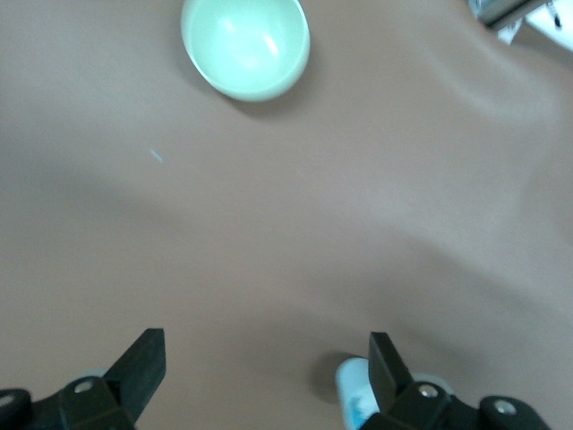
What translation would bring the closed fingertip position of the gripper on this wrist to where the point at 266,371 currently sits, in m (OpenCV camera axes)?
(-0.021, 0.148, 0.314)

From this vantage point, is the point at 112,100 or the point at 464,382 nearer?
the point at 112,100

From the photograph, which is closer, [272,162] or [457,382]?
[272,162]

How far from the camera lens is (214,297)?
18.10 inches

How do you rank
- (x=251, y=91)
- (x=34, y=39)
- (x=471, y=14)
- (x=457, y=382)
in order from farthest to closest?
(x=457, y=382)
(x=471, y=14)
(x=34, y=39)
(x=251, y=91)

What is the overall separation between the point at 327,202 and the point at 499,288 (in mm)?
287

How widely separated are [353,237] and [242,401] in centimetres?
27.4

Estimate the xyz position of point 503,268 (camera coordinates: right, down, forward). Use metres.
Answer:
(0.311, 0.072, 0.500)

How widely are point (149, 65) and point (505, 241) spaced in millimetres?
536

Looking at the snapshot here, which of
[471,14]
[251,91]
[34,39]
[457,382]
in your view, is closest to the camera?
[251,91]

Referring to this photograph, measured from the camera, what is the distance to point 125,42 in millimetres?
416

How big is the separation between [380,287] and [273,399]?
0.217m

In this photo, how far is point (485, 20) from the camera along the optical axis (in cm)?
44.8

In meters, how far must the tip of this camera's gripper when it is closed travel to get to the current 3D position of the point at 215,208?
0.306

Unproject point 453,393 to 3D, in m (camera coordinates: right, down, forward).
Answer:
(0.245, 0.261, 0.514)

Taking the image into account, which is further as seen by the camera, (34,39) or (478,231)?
(478,231)

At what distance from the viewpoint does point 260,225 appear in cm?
45.6

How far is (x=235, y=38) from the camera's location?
41.8 cm

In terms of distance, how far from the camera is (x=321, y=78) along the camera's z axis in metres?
0.444

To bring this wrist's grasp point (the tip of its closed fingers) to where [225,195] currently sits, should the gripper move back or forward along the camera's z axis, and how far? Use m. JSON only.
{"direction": "forward", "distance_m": 0.283}

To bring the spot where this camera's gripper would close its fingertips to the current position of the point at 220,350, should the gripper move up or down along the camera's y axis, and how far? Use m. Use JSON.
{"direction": "down", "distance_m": 0.116}

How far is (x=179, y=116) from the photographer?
0.431 meters

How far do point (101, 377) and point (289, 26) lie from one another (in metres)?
0.404

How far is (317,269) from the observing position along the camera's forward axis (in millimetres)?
471

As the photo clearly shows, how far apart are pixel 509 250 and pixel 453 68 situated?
10.58 inches

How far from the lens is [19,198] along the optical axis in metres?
0.421

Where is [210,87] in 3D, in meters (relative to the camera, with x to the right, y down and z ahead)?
(-0.098, -0.164, 0.432)
